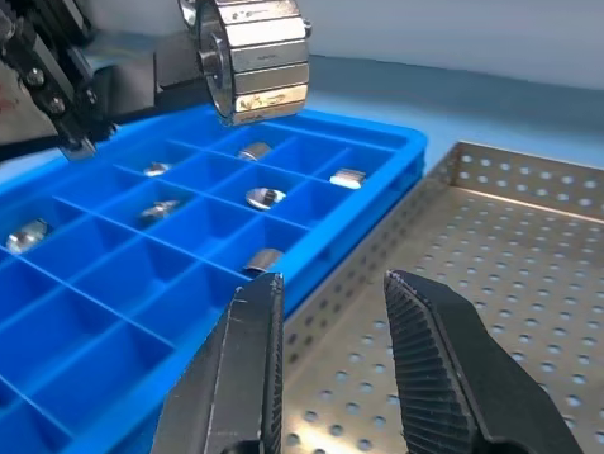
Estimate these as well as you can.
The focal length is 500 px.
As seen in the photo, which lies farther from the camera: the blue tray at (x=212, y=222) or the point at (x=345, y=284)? The blue tray at (x=212, y=222) is further.
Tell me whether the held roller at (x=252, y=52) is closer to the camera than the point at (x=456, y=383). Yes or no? No.
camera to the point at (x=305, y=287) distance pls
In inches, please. 11.0 in from the camera.
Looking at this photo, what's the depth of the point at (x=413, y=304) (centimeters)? That's 8.5 cm.
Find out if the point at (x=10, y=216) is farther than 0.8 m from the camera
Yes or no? No.
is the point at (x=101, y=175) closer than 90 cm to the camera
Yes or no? Yes.
